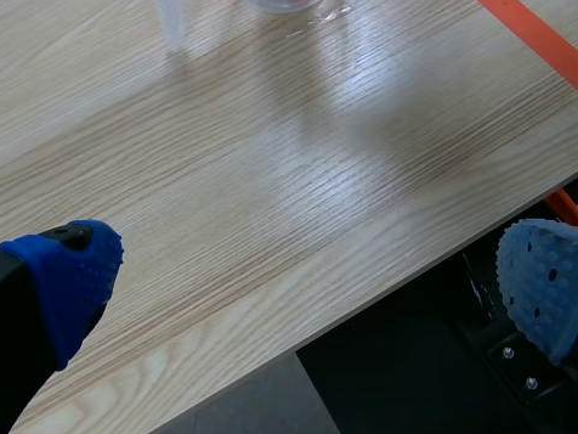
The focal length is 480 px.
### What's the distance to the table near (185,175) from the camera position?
293 millimetres.

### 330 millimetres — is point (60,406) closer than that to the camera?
Yes.

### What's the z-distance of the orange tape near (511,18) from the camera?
308 millimetres.

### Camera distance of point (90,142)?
313 millimetres.

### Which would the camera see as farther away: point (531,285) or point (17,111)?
Point (17,111).

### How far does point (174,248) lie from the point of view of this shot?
275 millimetres.

